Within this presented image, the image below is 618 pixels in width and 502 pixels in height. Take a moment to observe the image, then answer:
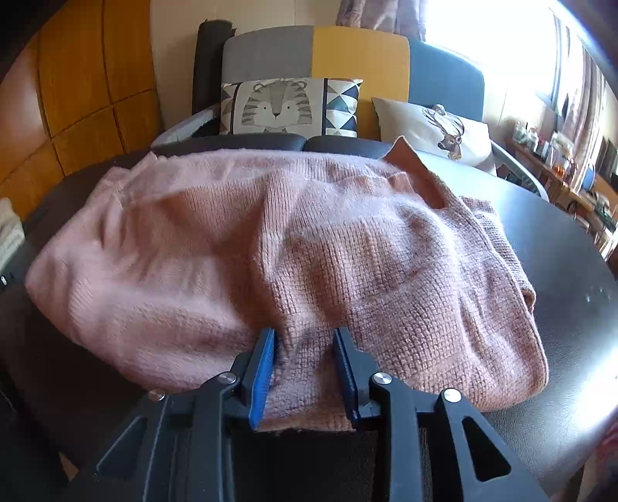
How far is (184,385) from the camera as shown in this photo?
93 millimetres

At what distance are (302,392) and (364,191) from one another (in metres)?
0.151

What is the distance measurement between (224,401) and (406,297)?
9.9cm

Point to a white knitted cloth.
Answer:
(10,232)

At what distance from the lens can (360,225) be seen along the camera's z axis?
0.146m

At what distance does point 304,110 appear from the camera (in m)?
0.662

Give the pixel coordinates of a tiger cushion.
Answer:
(276, 106)

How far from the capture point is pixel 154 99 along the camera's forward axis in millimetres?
882

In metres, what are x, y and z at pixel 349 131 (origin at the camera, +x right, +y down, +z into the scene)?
(0.155, -0.473, 0.702)

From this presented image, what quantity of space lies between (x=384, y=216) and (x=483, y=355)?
11.2 cm

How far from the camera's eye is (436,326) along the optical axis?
104 mm

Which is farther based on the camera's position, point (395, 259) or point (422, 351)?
point (395, 259)

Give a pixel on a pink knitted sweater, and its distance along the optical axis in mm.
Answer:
(270, 247), 137 mm

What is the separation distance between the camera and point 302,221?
14.9 centimetres

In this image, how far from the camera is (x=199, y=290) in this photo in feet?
0.419

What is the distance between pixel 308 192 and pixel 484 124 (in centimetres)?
103.5

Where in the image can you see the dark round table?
[560,270]

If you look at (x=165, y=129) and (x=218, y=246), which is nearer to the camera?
(x=218, y=246)

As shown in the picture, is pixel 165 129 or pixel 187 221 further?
pixel 165 129

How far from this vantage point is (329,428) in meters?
0.091

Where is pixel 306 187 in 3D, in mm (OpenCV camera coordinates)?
(2, -61, 169)

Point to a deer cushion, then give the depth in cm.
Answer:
(437, 128), 61.0 cm
